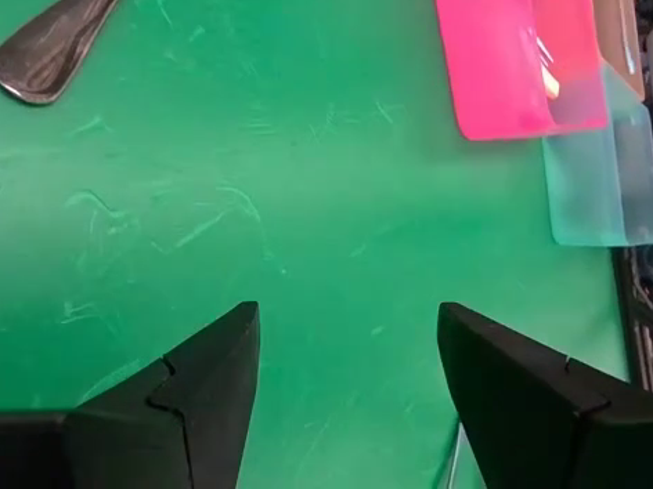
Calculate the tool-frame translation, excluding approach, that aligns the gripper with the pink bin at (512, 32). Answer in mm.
Right by 128 mm and up by 88 mm
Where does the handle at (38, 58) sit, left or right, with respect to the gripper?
Left
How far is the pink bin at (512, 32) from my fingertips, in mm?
Approximately 284 mm
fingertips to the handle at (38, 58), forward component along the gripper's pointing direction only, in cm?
Approximately 6.0 cm
